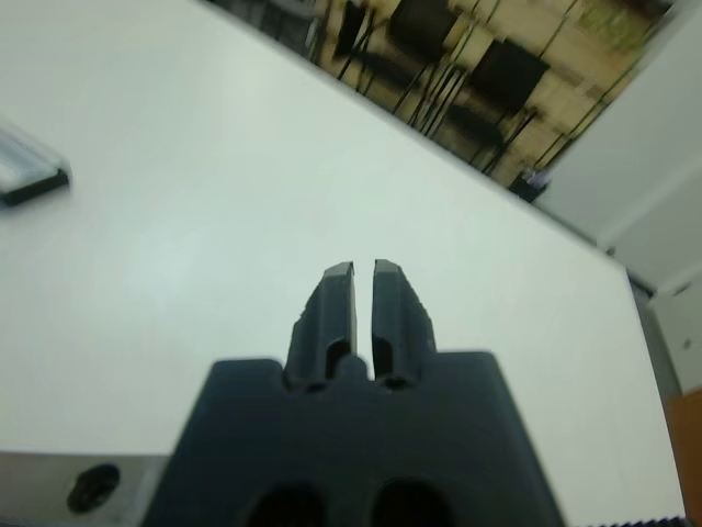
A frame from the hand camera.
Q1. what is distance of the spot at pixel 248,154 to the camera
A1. about 39 centimeters

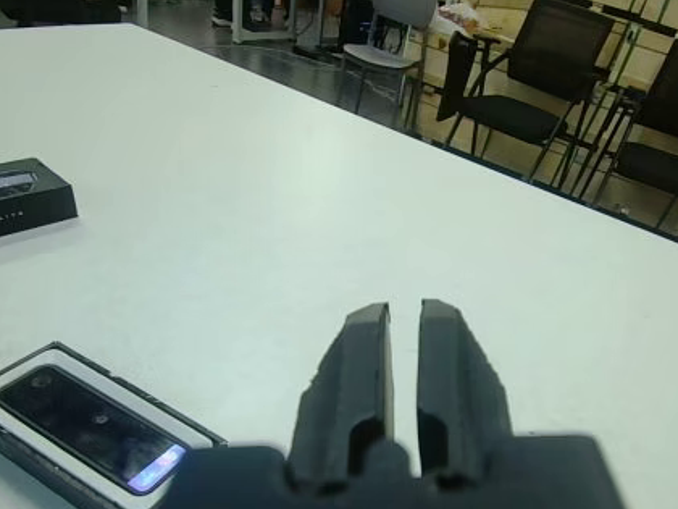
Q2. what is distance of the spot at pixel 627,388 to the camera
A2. about 31 centimeters

